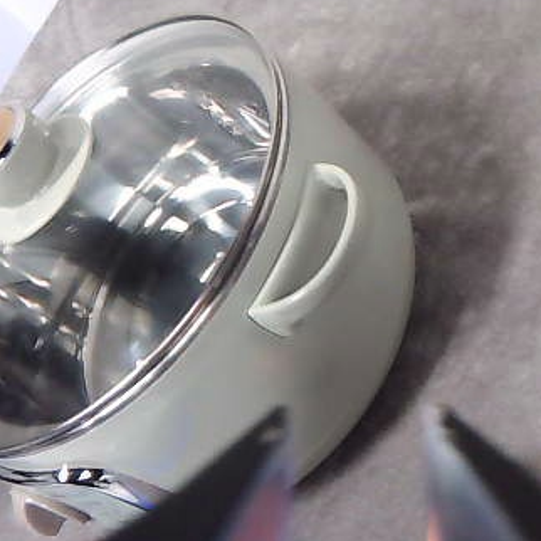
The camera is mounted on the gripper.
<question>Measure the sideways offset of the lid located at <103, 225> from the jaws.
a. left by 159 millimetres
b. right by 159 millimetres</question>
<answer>a.</answer>
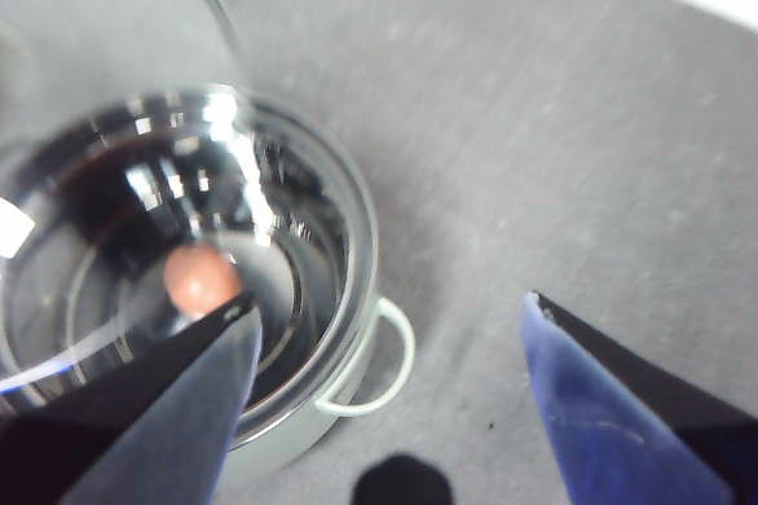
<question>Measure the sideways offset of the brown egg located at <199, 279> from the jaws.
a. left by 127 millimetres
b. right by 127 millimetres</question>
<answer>a.</answer>
